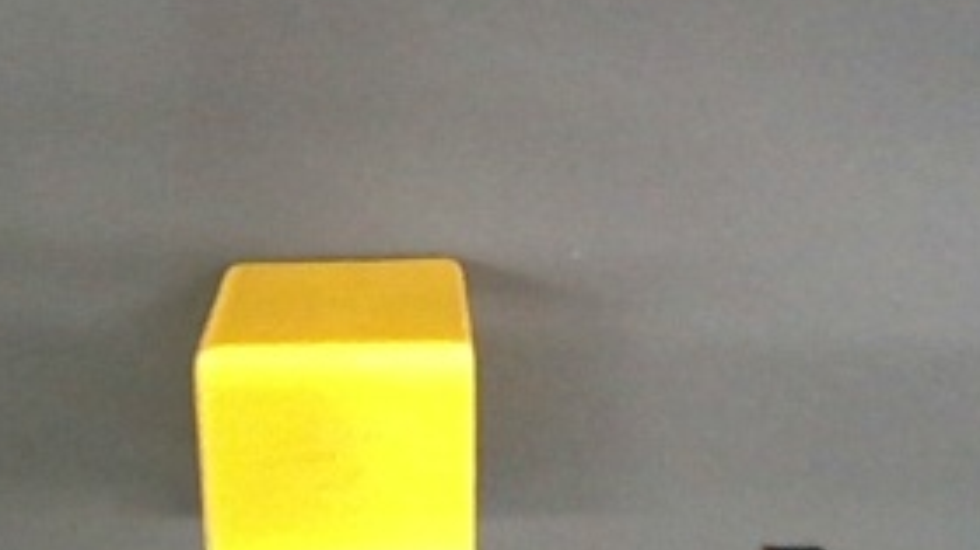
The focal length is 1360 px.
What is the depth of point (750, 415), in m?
0.31
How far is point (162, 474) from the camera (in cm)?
30.4
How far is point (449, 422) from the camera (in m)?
0.24
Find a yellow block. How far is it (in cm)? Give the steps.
Position in the image: (330, 366)
Edges: (201, 429), (474, 423)
Size in the image = √((474 - 201)² + (429 - 423)²) = 273 px
Real size ≈ 4.9 cm
Distance from the camera = focal length · real size / size in the image = 1360 · 4.9 / 273 = 24.4 cm
